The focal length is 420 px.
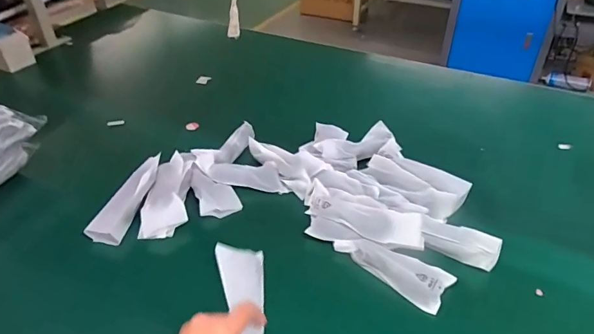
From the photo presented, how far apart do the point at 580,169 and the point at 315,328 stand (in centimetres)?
51.0

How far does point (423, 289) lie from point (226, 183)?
0.319 metres

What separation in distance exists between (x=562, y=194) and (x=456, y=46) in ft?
5.194

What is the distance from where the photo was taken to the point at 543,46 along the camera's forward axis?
1914 mm

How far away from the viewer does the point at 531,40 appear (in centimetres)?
192.6

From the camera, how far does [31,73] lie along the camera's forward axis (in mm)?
995

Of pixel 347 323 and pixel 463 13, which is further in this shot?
pixel 463 13

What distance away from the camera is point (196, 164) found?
0.658 m

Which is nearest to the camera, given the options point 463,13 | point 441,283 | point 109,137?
point 441,283

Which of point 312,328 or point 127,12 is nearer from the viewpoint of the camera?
point 312,328

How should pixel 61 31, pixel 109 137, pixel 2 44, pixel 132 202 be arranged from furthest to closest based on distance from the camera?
pixel 61 31, pixel 2 44, pixel 109 137, pixel 132 202

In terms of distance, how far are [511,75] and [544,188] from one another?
1.582 meters

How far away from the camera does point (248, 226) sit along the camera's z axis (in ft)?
2.053

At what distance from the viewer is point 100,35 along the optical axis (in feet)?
3.835

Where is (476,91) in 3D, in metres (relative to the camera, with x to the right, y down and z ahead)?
(0.359, -0.151, 0.841)

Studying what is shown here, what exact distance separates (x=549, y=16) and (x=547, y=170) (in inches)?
57.00

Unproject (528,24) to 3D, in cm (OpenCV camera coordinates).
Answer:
(104.3, -64.3, 189.3)

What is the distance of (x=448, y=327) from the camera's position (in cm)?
63.0

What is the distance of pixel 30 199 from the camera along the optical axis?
677 mm

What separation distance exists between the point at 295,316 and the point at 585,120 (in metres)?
0.634

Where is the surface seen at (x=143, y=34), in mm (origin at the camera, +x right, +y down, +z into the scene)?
(-462, -400, 1252)

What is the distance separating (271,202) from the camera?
2.102 feet

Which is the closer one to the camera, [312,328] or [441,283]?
[441,283]
